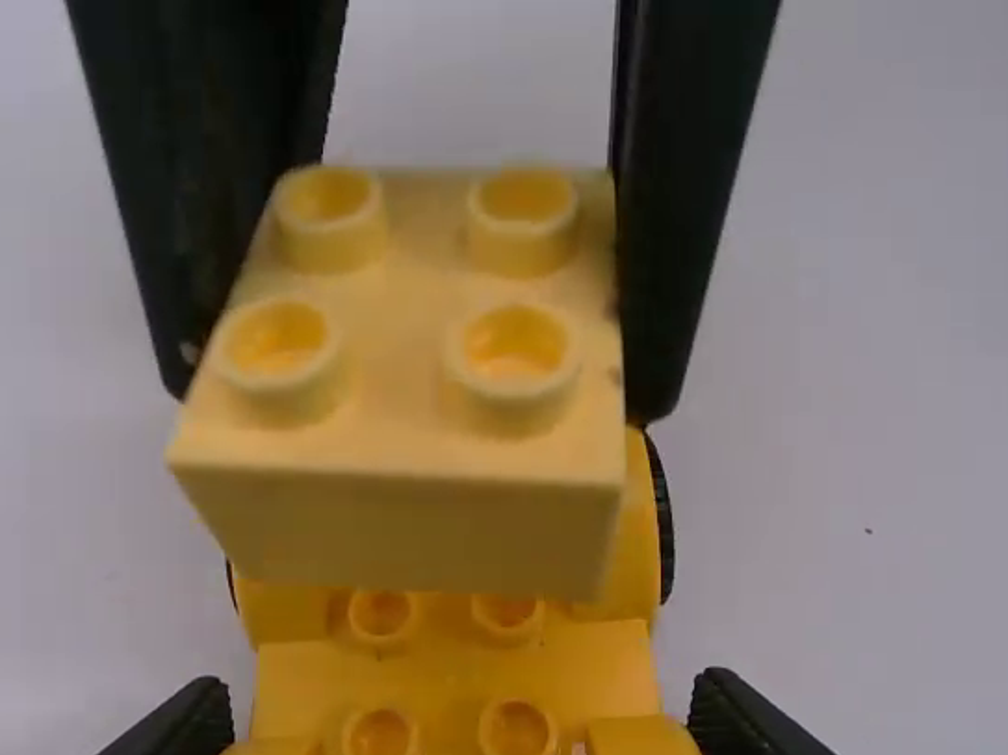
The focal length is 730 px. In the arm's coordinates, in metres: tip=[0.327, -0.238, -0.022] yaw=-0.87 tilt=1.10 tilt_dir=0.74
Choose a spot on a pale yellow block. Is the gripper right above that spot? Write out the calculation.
Pale yellow block: at (387, 483)
Spot straight below the gripper: (461, 715)
Gap right in the picture ≈ -0.001 m
Gap up in the picture ≈ -0.003 m
Picture right, in the arm's axes = (cos(yaw), sin(yaw)) = (cos(-0.87), sin(-0.87)) = (0.645, -0.764)
Picture up, in the arm's axes = (-sin(yaw), cos(yaw)) = (0.764, 0.645)
Move = gap right × picture right + gap up × picture up = -0.001 × (0.645, -0.764) + (-0.003) × (0.764, 0.645) = (-0.003, -0.001) m
New position = tip + move = (0.327, -0.238) + (-0.003, -0.001) = (0.324, -0.239) m
Length of the move = √((-0.003)² + (-0.001)²) = 0.003 m
Lined up (within 0.02 m)? 0.003 < 0.02, so yes
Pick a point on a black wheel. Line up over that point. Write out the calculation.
Black wheel: at (671, 564)
Spot straight below the gripper: (461, 715)
Gap right in the picture ≈ 0.029 m
Gap up in the picture ≈ 0.017 m
Picture right, in the arm's axes = (cos(yaw), sin(yaw)) = (cos(-0.87), sin(-0.87)) = (0.645, -0.764)
Picture up, in the arm's axes = (-sin(yaw), cos(yaw)) = (0.764, 0.645)
Move = gap right × picture right + gap up × picture up = 0.029 × (0.645, -0.764) + 0.017 × (0.764, 0.645) = (0.032, -0.011) m
New position = tip + move = (0.327, -0.238) + (0.032, -0.011) = (0.359, -0.249) m
Length of the move = √(0.032² + (-0.011)²) = 0.034 m
Lined up already (within 0.02 m)? 0.034 ≥ 0.02, so no
